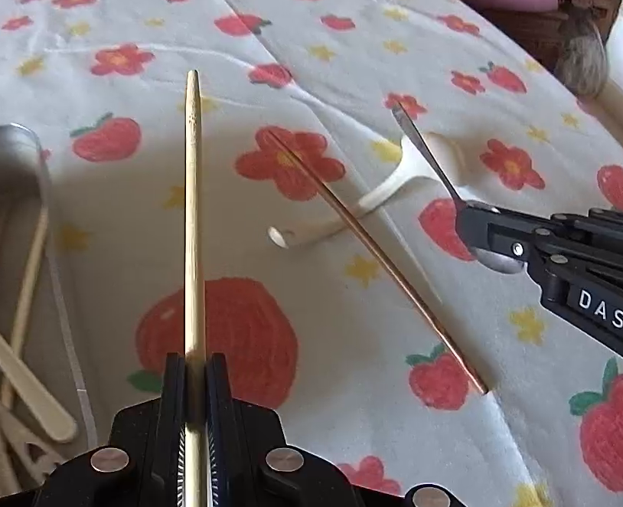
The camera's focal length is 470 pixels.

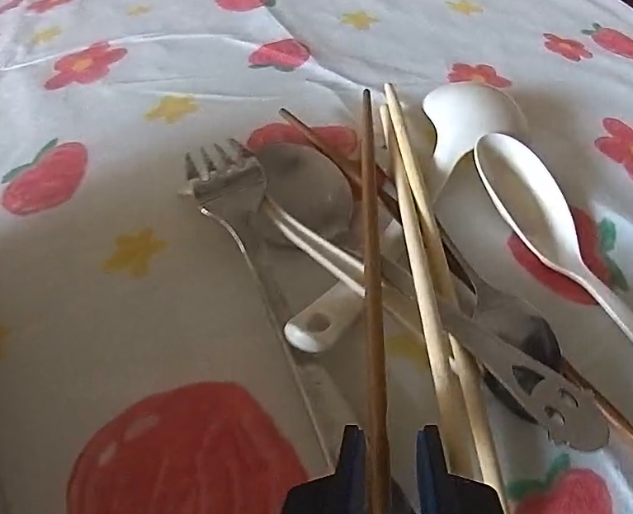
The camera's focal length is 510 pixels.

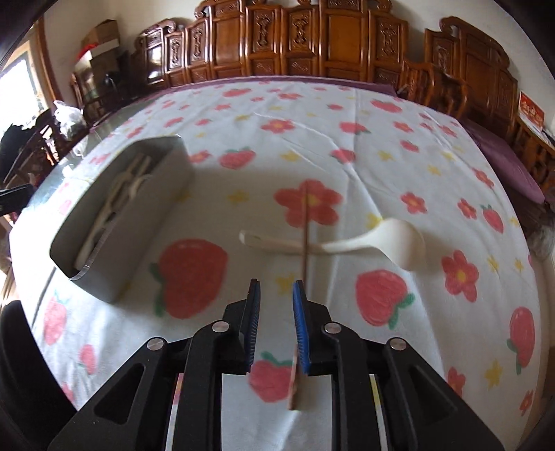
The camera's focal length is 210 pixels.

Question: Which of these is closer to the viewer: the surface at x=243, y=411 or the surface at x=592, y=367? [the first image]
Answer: The surface at x=243, y=411.

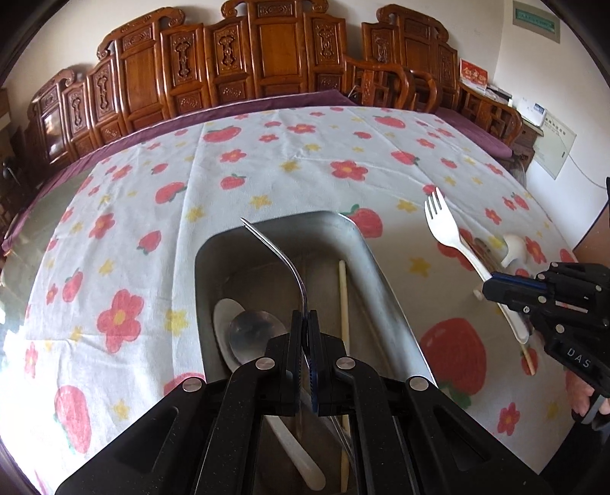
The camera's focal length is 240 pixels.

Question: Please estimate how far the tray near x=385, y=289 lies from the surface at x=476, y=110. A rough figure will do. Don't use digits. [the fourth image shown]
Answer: One hundred fifty-five centimetres.

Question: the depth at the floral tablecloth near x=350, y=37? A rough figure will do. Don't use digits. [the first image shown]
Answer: Forty-three centimetres.

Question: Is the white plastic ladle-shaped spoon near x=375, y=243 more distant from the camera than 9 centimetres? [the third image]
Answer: Yes.

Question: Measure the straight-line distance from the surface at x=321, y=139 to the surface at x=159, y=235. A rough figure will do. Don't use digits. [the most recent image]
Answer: Thirty-one centimetres.

